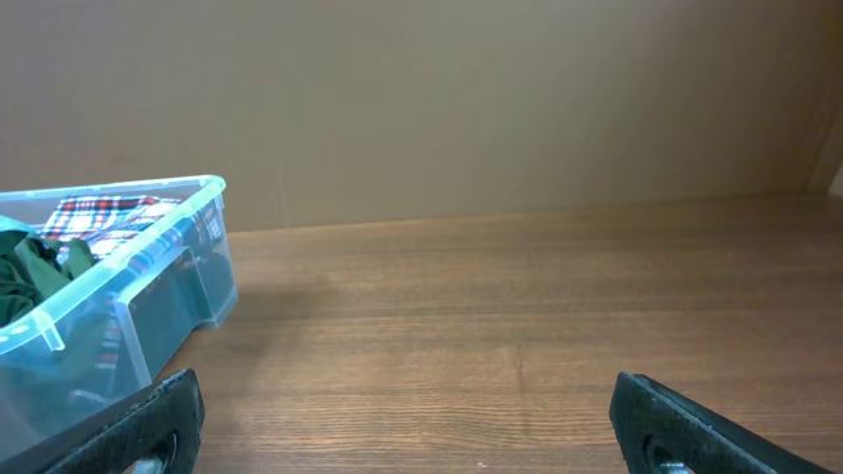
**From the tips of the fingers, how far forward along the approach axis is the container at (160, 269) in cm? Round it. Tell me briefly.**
About 23 centimetres.

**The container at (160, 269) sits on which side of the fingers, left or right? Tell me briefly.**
Left for the container at (160, 269).

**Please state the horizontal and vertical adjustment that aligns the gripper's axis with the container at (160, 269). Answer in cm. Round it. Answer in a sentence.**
It's 21 centimetres to the left and 10 centimetres down in the gripper's frame.

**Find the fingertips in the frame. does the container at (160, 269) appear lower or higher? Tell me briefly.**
In the frame, the container at (160, 269) appears higher than the fingertips.

